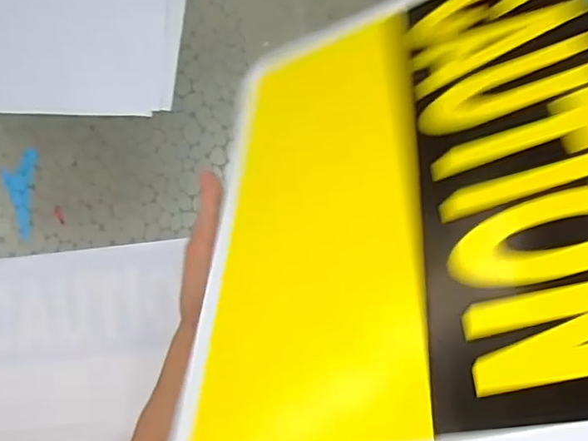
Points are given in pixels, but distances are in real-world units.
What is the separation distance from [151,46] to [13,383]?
45.2cm

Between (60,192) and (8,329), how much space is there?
18.1 cm

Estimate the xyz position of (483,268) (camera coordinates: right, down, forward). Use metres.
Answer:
(0.081, 0.022, 0.239)

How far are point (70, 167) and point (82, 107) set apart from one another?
0.08m

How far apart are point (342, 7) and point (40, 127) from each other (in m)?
0.41

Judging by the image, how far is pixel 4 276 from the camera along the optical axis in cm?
66.4

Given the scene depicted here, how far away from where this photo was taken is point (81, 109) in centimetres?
70.9

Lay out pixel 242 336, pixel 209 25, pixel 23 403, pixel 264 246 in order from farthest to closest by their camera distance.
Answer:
pixel 209 25
pixel 23 403
pixel 264 246
pixel 242 336

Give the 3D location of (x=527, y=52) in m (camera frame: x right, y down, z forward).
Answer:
(0.131, -0.093, 0.331)

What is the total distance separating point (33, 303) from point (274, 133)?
44.2cm

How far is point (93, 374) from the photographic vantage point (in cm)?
65.1

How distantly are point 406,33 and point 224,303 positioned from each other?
0.22 metres

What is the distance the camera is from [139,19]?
28.45 inches

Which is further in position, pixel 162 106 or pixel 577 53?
pixel 162 106

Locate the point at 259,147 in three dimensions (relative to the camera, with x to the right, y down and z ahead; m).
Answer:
(-0.024, -0.047, 0.383)

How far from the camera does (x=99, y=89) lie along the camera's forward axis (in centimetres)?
71.3

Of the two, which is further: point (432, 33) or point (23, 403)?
point (23, 403)

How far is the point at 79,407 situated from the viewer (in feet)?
2.11

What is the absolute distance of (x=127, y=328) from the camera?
25.82 inches

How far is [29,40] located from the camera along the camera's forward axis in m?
0.73

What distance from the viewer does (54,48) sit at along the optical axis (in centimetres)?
72.5

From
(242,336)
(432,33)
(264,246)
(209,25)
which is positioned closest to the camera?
(242,336)

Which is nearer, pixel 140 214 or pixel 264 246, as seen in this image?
pixel 264 246
